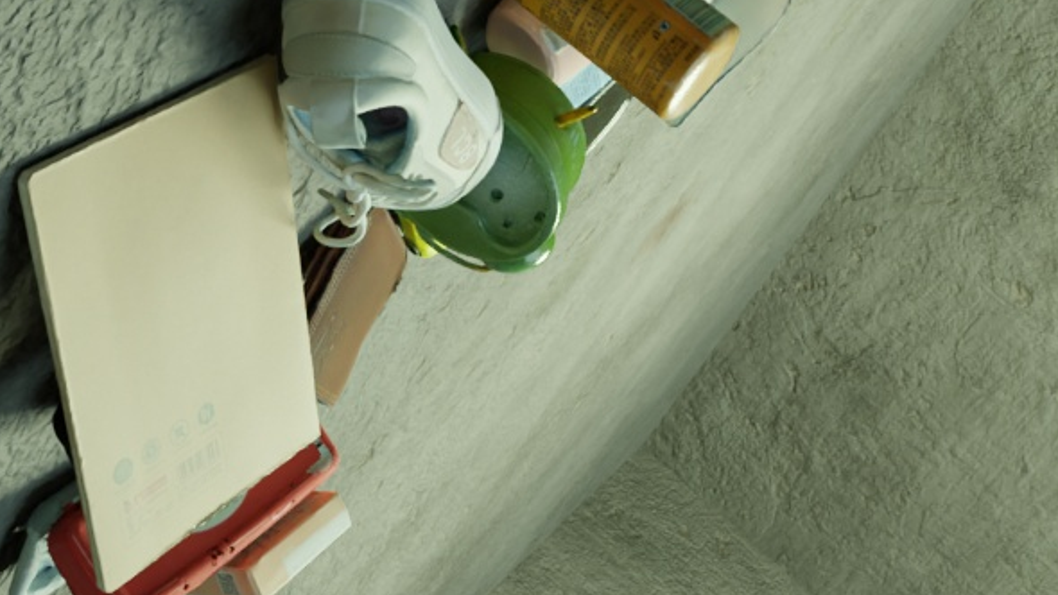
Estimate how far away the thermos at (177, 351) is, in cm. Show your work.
Opposite edges: (53, 360), (313, 360)
Actual size across the line of sight ≈ 13.1 cm
Size in the image = 313 − 53 = 260 px
Focal length ≈ 1650 px
Depth = focal length × actual size / size in the image = 1650 × 13.1 / 260 = 83.1 cm
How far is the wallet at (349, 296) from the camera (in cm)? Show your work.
Opposite edges: (399, 229), (315, 392)
Actual size across the line of sight ≈ 11.1 cm
Size in the image = √((399 − 315)² + (392 − 229)²) = 183 px
Depth = focal length × actual size / size in the image = 1650 × 11.1 / 183 = 100.1 cm
